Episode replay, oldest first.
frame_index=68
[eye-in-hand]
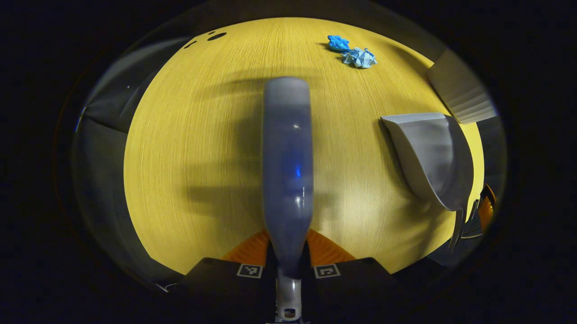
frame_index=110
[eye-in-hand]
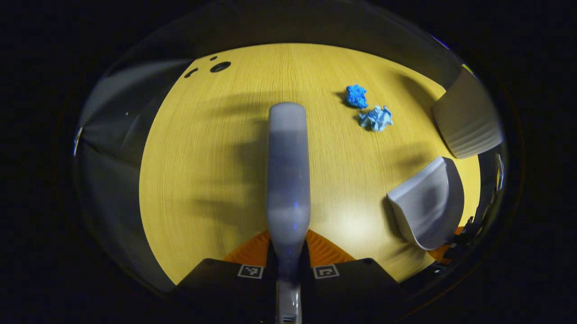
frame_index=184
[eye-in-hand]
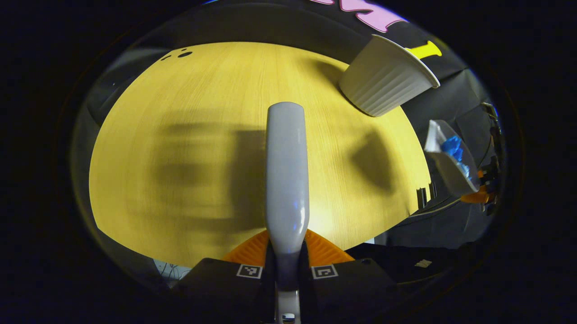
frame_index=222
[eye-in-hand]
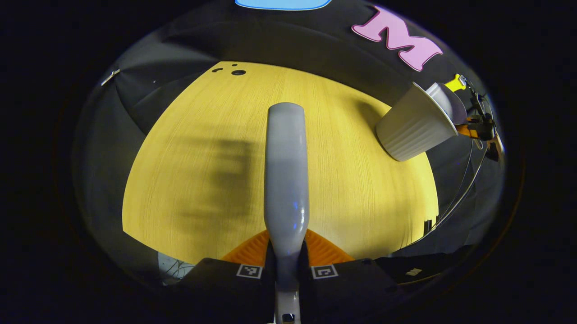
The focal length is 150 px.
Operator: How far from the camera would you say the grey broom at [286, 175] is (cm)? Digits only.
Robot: 11.5
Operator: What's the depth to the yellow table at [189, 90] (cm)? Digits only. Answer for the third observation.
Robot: 19.2
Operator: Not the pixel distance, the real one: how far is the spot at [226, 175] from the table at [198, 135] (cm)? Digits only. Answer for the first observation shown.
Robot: 7.3
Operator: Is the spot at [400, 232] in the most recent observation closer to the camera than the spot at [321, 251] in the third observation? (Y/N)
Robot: N
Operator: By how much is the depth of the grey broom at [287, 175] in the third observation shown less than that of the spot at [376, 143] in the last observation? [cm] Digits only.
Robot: 26.8
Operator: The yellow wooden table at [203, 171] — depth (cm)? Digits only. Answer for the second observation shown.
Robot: 18.9
